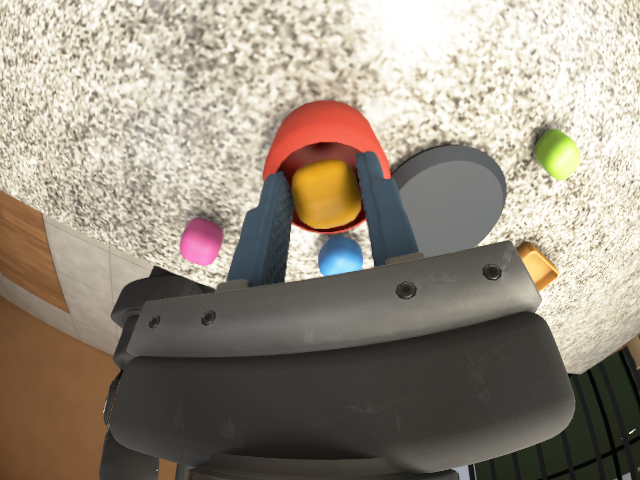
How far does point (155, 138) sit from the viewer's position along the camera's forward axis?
18.3 centimetres

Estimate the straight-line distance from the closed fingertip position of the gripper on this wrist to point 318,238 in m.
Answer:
0.10

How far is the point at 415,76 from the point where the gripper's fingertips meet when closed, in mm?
91

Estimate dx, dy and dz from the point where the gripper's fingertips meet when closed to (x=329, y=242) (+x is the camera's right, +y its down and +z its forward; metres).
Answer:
(0.006, 0.035, 0.084)

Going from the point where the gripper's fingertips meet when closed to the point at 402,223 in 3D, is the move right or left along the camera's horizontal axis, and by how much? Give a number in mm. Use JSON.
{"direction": "right", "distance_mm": 26}

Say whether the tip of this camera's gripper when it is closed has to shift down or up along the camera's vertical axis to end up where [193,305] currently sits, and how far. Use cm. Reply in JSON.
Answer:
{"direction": "down", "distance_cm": 5.1}

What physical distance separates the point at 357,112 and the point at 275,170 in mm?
68

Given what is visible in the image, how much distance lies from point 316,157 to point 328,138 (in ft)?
0.21

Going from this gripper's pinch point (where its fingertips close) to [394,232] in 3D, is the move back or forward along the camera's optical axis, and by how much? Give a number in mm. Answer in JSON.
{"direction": "back", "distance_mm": 58}

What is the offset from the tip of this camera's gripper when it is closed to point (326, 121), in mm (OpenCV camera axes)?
(1, -26, -14)

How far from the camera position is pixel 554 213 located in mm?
228

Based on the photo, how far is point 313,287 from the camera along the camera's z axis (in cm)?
7.0

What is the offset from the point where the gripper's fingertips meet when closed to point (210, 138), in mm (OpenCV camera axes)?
(-78, -38, 35)

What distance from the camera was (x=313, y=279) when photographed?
0.07 m

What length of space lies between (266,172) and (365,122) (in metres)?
0.07

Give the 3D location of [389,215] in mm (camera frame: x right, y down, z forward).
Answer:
(24, -9, 100)

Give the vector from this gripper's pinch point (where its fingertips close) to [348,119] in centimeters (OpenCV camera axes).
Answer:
(1.3, -3.1, -0.6)

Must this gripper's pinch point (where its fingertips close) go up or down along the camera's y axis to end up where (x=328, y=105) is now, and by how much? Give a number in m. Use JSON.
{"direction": "up", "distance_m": 0.047}

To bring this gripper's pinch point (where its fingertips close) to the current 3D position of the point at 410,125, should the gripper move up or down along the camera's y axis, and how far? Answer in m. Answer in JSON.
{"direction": "up", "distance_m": 0.044}

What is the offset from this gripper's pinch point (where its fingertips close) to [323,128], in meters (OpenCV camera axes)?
(0.000, -0.021, -0.016)
